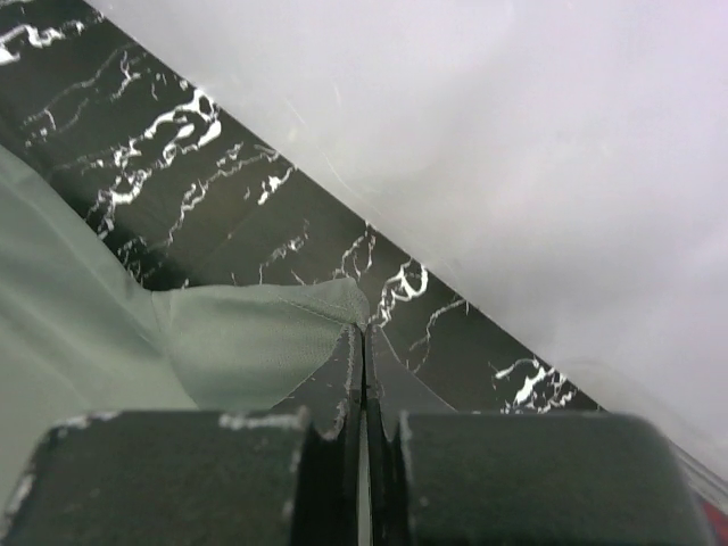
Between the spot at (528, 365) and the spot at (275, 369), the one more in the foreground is the spot at (275, 369).
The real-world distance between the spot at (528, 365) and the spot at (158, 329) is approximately 28 cm.
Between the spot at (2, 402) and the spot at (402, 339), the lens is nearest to the spot at (2, 402).
